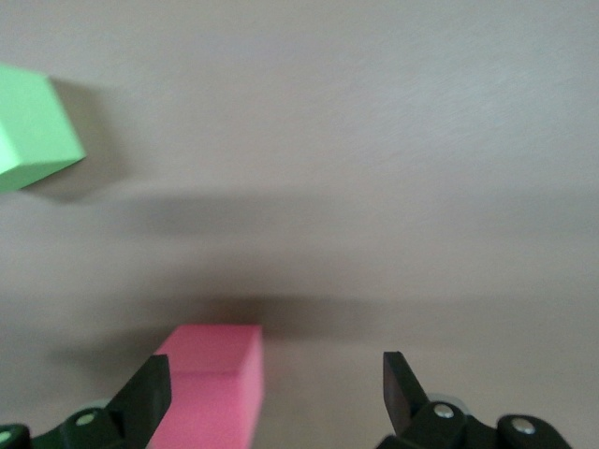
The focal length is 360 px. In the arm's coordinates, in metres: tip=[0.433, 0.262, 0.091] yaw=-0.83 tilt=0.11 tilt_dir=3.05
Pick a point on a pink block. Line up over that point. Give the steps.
Pink block: at (217, 378)
Spot straight below the gripper: (296, 284)
Offset right in the picture ~ -0.041 m
Offset up in the picture ~ -0.038 m
Picture right, in the arm's axes = (cos(yaw), sin(yaw)) = (cos(-0.83), sin(-0.83)) = (0.675, -0.738)
Picture up, in the arm's axes = (-sin(yaw), cos(yaw)) = (0.738, 0.675)
Move = offset right * picture right + offset up * picture up = -0.041 * (0.675, -0.738) + (-0.038) * (0.738, 0.675) = (-0.056, 0.005) m
Goal = tip + move = (0.433, 0.262) + (-0.056, 0.005) = (0.377, 0.267) m
Distance to move = sqrt((-0.056)**2 + 0.005**2) = 0.056 m
Already lined up (within 0.02 m)? 0.056 >= 0.02, so no
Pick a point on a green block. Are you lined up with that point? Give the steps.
Green block: at (40, 144)
Spot straight below the gripper: (296, 284)
Offset right in the picture ~ -0.149 m
Offset up in the picture ~ 0.098 m
Picture right, in the arm's axes = (cos(yaw), sin(yaw)) = (cos(-0.83), sin(-0.83)) = (0.675, -0.738)
Picture up, in the arm's axes = (-sin(yaw), cos(yaw)) = (0.738, 0.675)
Move = offset right * picture right + offset up * picture up = -0.149 * (0.675, -0.738) + 0.098 * (0.738, 0.675) = (-0.028, 0.176) m
Goal = tip + move = (0.433, 0.262) + (-0.028, 0.176) = (0.405, 0.438) m
Distance to move = sqrt((-0.028)**2 + 0.176**2) = 0.178 m
Lined up (within 0.02 m)? 0.178 >= 0.02, so no
